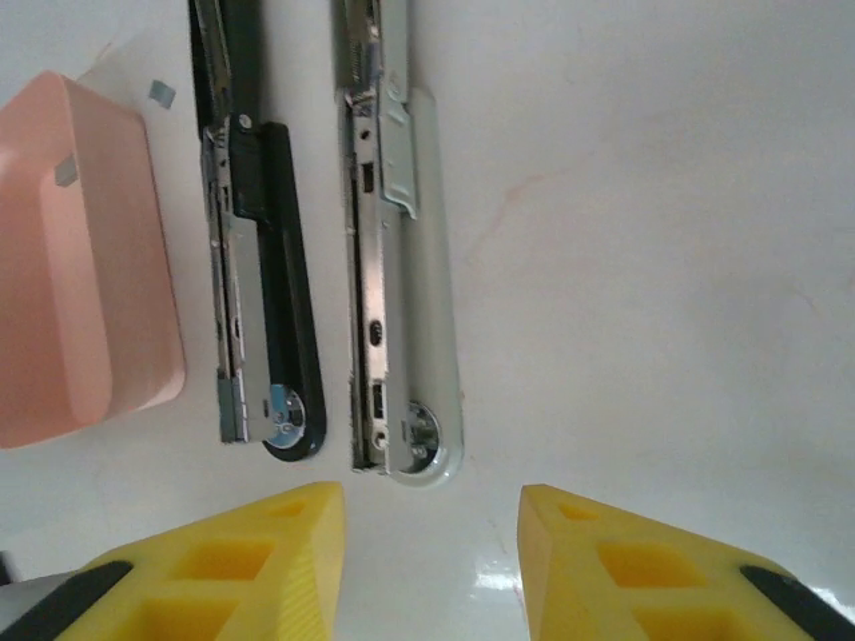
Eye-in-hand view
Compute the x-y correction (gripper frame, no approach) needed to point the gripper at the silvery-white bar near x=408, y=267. left: 0.009 metres / up: 0.000 metres
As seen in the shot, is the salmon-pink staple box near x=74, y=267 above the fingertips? yes
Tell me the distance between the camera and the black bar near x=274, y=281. approx. 0.232 metres
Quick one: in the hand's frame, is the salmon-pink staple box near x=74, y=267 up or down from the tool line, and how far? down: 0.045 metres
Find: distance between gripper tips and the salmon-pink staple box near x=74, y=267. approx. 0.329 metres
